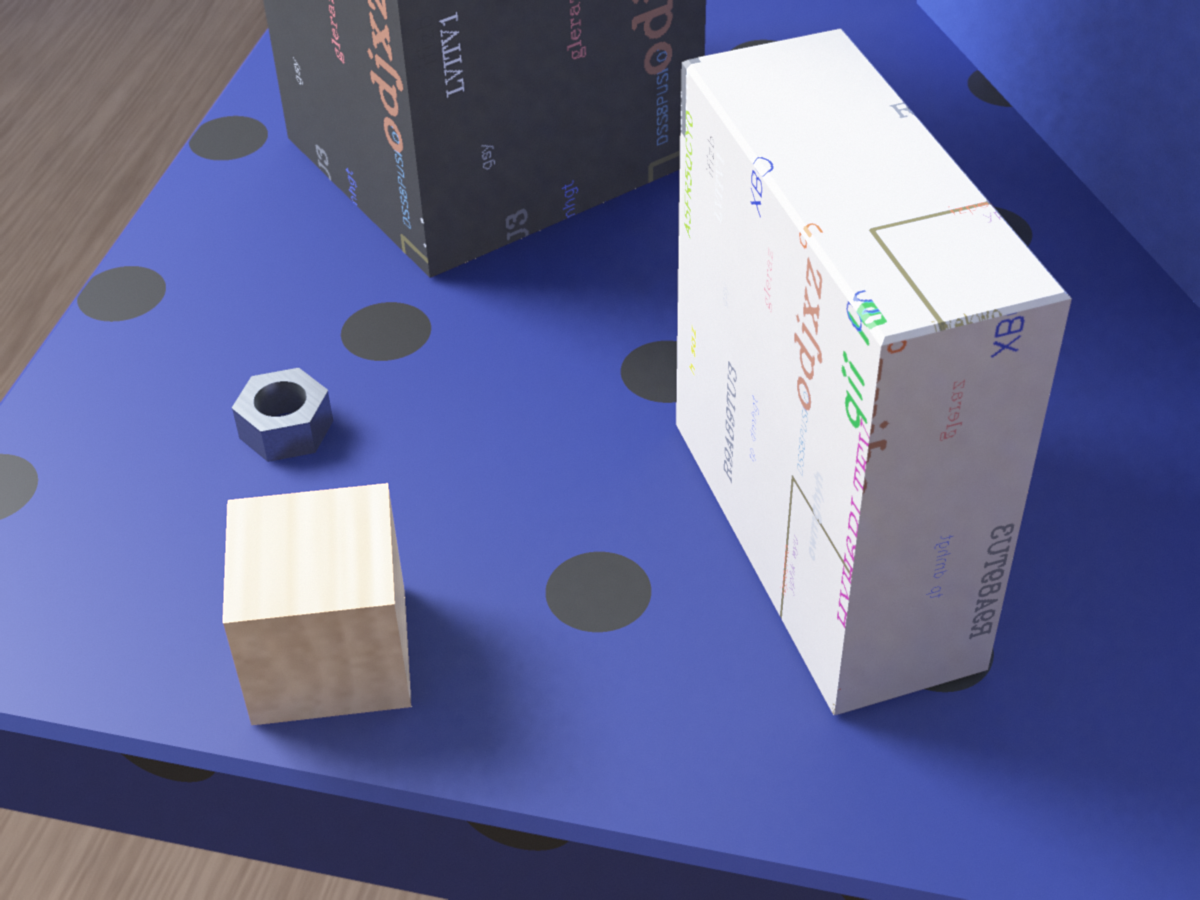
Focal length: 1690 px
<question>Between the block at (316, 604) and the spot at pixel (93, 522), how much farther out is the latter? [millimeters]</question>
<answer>About 50 millimeters.</answer>
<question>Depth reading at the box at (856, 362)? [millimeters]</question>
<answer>About 231 millimeters.</answer>
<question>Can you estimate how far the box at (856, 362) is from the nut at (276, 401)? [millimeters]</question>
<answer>About 141 millimeters.</answer>
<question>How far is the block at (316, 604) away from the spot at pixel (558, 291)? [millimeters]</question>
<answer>About 117 millimeters.</answer>
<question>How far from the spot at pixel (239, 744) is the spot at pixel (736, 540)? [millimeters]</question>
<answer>About 95 millimeters.</answer>
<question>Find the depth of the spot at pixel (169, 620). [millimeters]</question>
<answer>About 297 millimeters.</answer>
